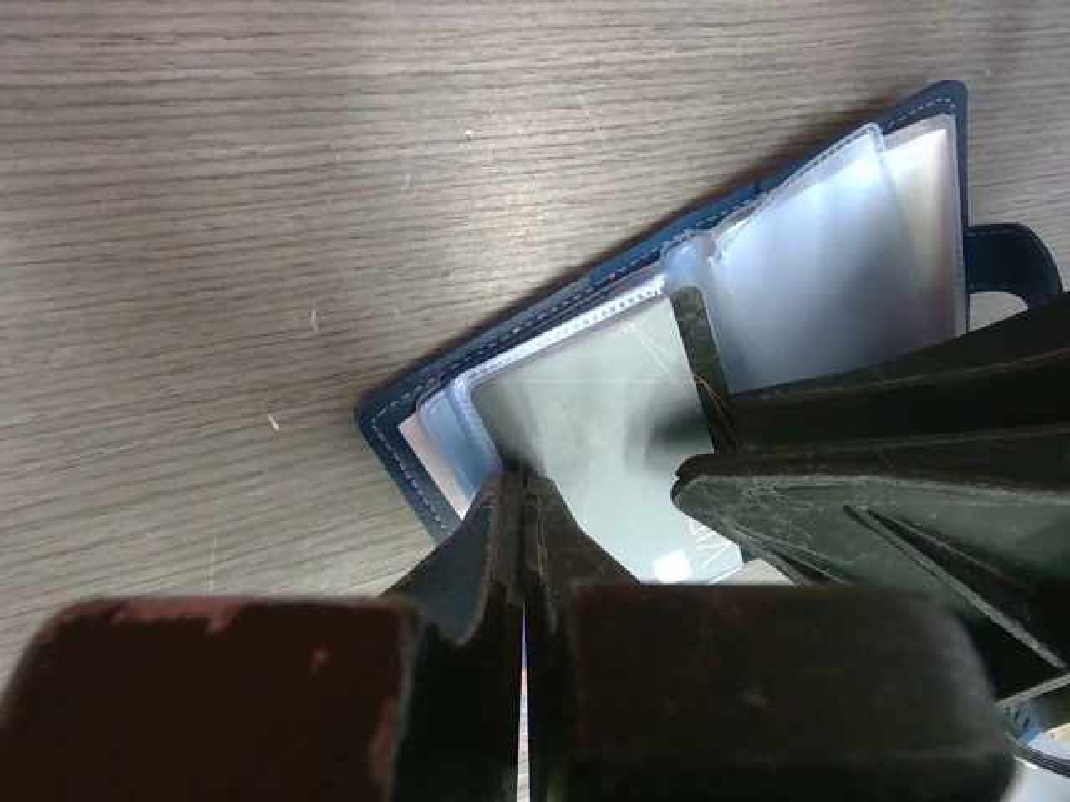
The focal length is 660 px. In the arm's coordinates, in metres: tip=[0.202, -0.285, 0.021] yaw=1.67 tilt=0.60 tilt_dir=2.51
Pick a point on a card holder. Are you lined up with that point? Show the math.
Card holder: at (1005, 258)
Going straight down, the gripper lands at: (507, 467)
Error right in the image ≈ 0.136 m
Error up in the image ≈ 0.042 m
Image right, in the arm's axes = (cos(yaw), sin(yaw)) = (cos(1.67), sin(1.67)) = (-0.099, 0.995)
Image up, in the arm's axes = (-sin(yaw), cos(yaw)) = (-0.995, -0.099)
Move = error right · image right + error up · image up = 0.136 · (-0.099, 0.995) + 0.042 · (-0.995, -0.099) = (-0.055, 0.131) m
Target = tip + move = (0.202, -0.285) + (-0.055, 0.131) = (0.147, -0.154) m
Length of the move = √((-0.055)² + 0.131²) = 0.142 m
Lined up (within 0.02 m)? 0.142 ≥ 0.02, so no
